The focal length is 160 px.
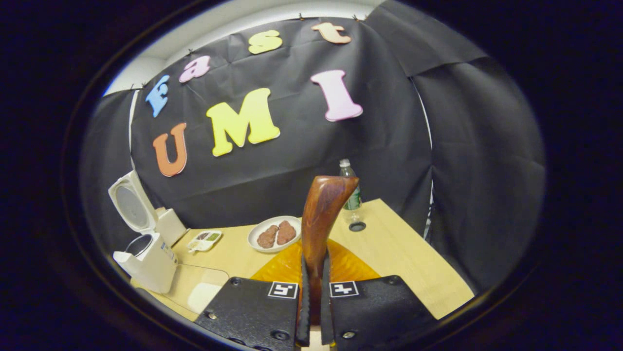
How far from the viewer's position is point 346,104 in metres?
0.609

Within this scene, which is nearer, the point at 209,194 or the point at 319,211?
the point at 319,211

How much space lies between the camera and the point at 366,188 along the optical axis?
2.299 feet

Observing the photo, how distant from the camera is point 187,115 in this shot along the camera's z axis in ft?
1.910

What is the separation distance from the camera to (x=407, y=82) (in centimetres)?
54.9

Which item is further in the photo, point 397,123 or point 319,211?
point 397,123

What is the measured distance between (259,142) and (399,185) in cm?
71.3

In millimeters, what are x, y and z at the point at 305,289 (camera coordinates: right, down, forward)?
(-4, 71, 67)

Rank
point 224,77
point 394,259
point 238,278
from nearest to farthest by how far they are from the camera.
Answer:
1. point 238,278
2. point 394,259
3. point 224,77

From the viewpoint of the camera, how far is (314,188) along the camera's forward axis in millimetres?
97

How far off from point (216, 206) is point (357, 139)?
798mm

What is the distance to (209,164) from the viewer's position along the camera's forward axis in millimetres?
657

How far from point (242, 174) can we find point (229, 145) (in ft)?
0.568

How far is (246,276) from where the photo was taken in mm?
305

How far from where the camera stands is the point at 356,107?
611 millimetres

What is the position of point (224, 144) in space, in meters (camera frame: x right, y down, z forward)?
(-0.421, -0.183, 0.649)

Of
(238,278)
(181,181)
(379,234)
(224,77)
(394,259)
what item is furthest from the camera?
(181,181)

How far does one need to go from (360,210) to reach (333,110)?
47.6 cm

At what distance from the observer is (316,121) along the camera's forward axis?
0.632 m

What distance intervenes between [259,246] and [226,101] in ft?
2.448

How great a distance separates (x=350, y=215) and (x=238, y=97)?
76.3cm

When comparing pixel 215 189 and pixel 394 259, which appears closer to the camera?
pixel 394 259

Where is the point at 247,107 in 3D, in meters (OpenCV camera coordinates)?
(-0.309, -0.381, 0.620)
